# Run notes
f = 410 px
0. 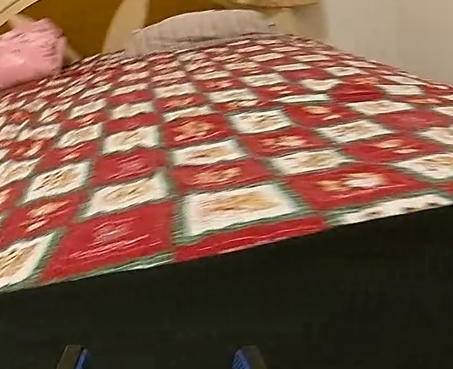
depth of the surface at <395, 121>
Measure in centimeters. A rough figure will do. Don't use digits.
fifty-one centimetres
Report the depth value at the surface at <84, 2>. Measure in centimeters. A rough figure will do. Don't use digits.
one hundred sixty centimetres
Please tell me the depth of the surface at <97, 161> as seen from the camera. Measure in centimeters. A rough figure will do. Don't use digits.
fifty centimetres
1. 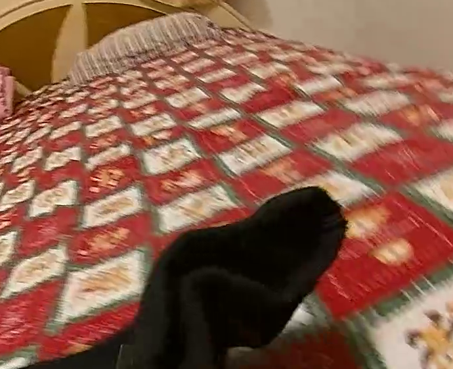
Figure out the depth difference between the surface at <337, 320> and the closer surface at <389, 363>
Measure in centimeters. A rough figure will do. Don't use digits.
three centimetres
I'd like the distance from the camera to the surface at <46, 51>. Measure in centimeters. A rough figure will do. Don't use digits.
one hundred sixty-three centimetres
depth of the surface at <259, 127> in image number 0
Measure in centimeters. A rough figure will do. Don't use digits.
fifty-five centimetres
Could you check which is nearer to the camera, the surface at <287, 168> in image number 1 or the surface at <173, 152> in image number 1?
the surface at <287, 168> in image number 1
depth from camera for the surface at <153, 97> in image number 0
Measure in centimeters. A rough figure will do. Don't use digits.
seventy-nine centimetres
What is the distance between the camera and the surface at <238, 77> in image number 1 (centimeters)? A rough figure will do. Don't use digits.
eighty-six centimetres
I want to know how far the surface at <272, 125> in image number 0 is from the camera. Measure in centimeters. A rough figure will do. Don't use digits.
fifty-five centimetres
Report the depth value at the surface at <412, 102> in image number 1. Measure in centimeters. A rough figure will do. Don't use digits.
forty-nine centimetres
